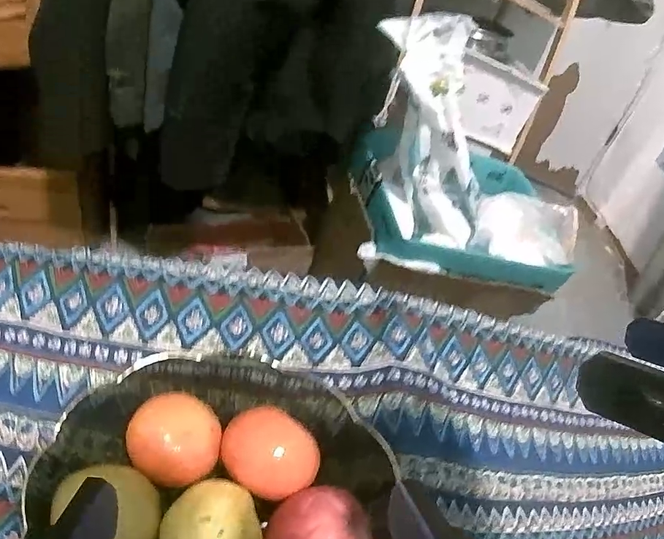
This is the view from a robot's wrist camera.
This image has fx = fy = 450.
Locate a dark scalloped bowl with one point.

(353, 435)

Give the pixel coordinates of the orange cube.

Not in frame

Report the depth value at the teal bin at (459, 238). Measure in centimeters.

65

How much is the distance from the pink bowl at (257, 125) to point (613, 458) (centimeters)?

Not in the image

